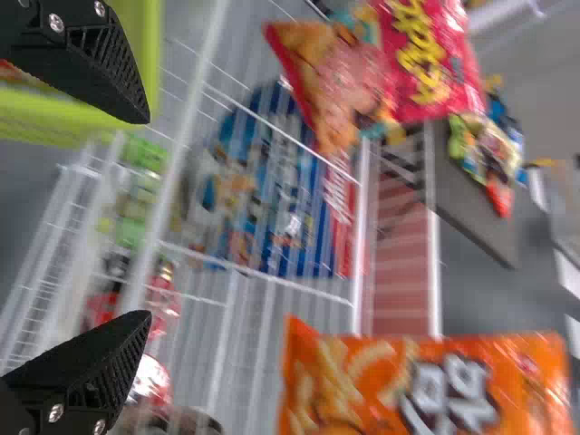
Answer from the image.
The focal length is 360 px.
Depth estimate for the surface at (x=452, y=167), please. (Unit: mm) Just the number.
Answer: 1170
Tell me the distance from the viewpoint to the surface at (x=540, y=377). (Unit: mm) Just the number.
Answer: 264
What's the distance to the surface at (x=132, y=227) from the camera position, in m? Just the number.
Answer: 0.759
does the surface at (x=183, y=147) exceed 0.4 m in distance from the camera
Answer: no
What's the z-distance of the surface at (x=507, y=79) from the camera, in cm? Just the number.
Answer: 163.0
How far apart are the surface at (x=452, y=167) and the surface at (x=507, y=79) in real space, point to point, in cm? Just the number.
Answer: 80.3
